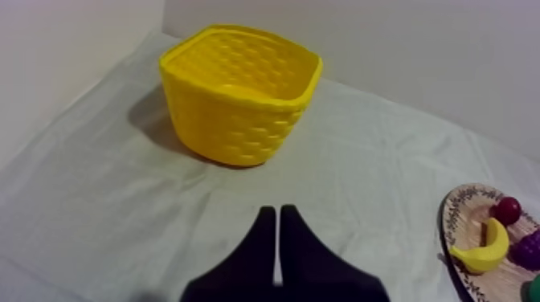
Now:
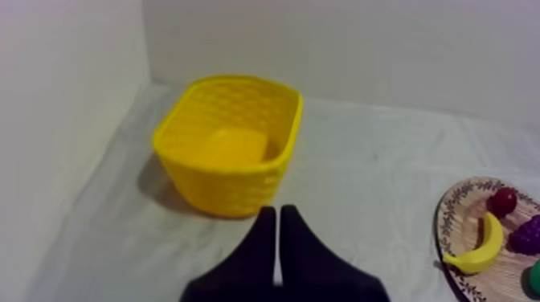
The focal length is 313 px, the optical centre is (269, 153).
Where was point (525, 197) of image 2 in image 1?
[525, 215]
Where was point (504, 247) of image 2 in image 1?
[505, 256]
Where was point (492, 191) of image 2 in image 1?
[496, 201]
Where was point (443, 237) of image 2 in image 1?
[449, 231]
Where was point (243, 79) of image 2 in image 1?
[263, 35]
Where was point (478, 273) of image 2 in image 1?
[482, 274]
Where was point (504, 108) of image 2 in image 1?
[509, 131]
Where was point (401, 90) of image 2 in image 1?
[413, 89]
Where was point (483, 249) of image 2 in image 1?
[490, 248]
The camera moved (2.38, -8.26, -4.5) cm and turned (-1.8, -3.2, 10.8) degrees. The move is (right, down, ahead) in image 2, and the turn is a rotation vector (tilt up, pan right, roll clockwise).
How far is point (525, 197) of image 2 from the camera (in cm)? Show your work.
Same point in image 1: (525, 215)
Lens distortion: too large to triangulate
Depth ≈ 47.8 cm
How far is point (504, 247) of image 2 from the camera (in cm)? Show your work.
Same point in image 1: (505, 256)
Lens distortion: too large to triangulate
Depth ≈ 40.5 cm
